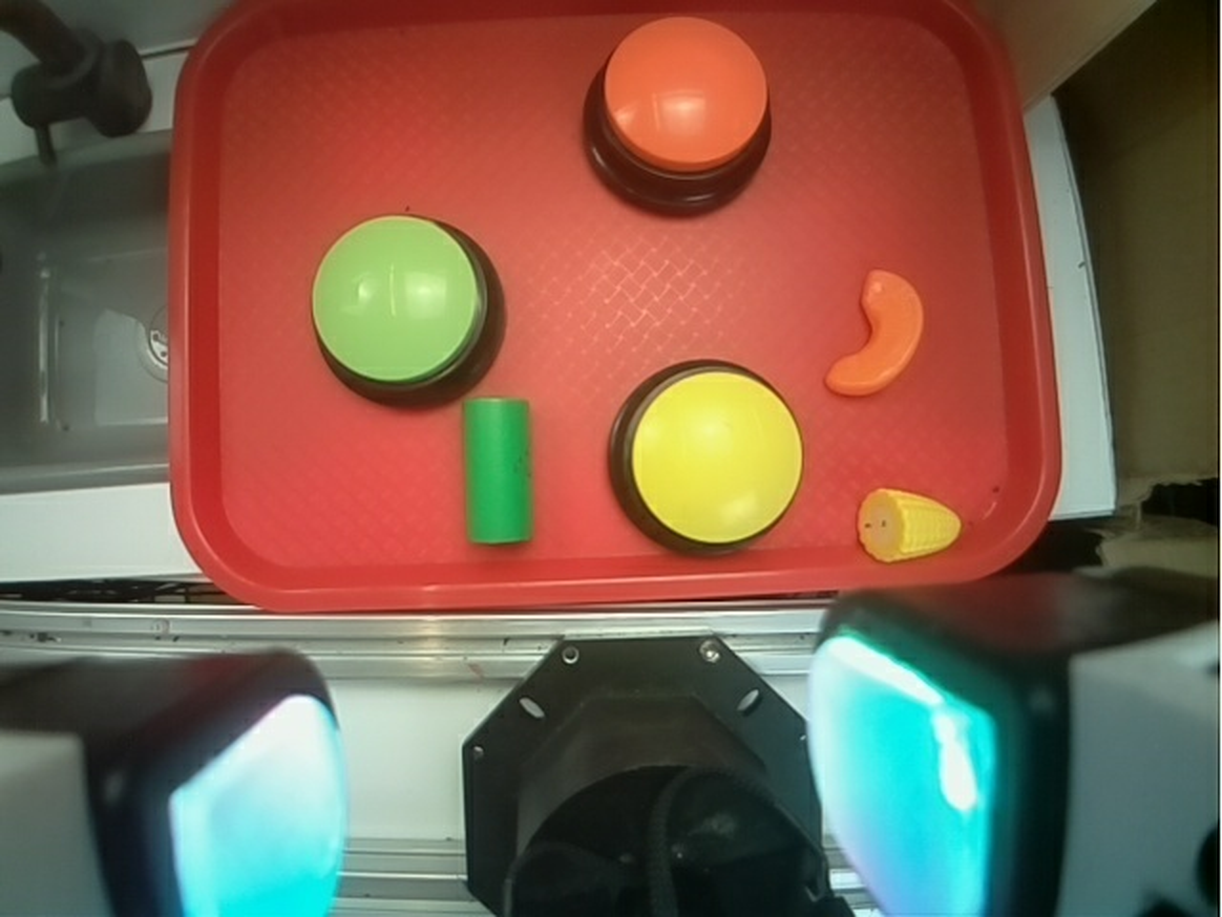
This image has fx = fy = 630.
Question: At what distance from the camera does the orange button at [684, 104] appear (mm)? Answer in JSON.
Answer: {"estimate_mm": 263}

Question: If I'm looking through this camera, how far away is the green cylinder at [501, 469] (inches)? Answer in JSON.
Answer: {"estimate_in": 10.7}

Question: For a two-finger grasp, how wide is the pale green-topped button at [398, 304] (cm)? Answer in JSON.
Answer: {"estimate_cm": 7.4}

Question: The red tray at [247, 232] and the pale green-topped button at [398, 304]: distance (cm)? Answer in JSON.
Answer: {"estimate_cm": 10.0}

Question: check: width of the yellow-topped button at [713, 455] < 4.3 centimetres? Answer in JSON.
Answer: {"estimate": false}

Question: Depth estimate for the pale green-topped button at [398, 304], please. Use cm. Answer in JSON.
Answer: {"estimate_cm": 26.5}

